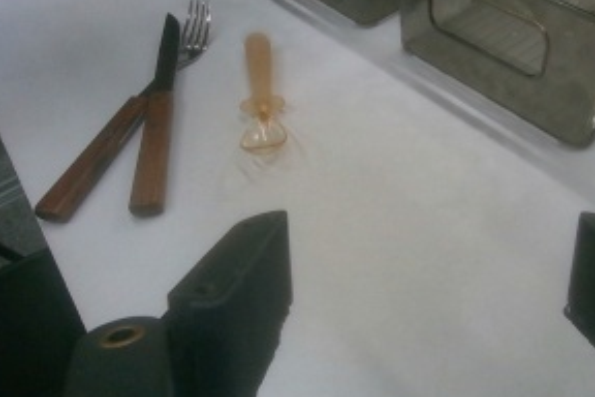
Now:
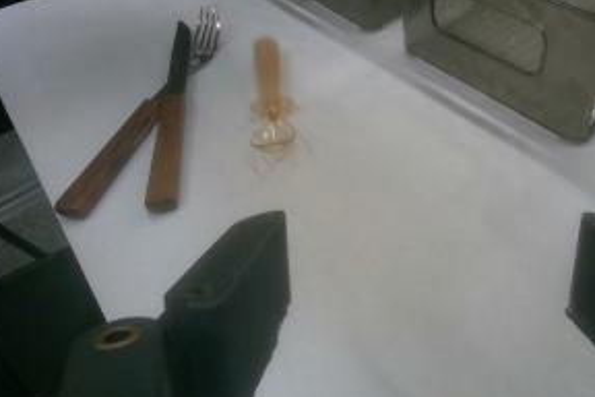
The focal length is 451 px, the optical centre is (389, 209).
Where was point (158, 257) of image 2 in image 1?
[142, 264]
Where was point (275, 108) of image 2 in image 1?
[267, 108]
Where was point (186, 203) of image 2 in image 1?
[173, 207]
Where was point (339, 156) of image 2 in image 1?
[332, 159]
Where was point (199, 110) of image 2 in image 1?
[187, 108]
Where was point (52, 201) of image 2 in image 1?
[32, 204]
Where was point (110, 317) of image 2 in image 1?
[91, 328]
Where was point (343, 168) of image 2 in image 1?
[337, 172]
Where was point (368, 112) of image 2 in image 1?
[363, 113]
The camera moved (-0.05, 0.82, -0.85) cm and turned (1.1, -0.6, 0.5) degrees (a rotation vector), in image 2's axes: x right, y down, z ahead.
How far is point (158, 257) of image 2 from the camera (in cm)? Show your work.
Match in image 1: (142, 264)
Lens distortion: small
Without the rotation = (142, 264) rotated by (-1.1, 0.6, -0.5) degrees = (148, 275)
Parallax in y = 275 - 257 = 18 px
Pixels from centre = 275 - 209 = 66 px
Depth = (focal length · move down - pixels from centre · move ahead) / parallax = (451 · 0.82 - 66 · (-0.85)) / 18 = (369.82 - (-56.1)) / 18 = 425.92 / 18 = 23.7 cm
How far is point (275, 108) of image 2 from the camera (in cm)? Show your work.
Match in image 1: (267, 108)
Lens distortion: small
Without the rotation = (267, 108) rotated by (-1.1, 0.6, -0.5) degrees = (272, 118)
Parallax in y = 118 - 108 = 10 px
Pixels from centre = 118 - 209 = -91 px
Depth = (focal length · move down - pixels from centre · move ahead) / parallax = (451 · 0.82 - (-91) · (-0.85)) / 10 = (369.82 - 77.35) / 10 = 292.47 / 10 = 29.2 cm
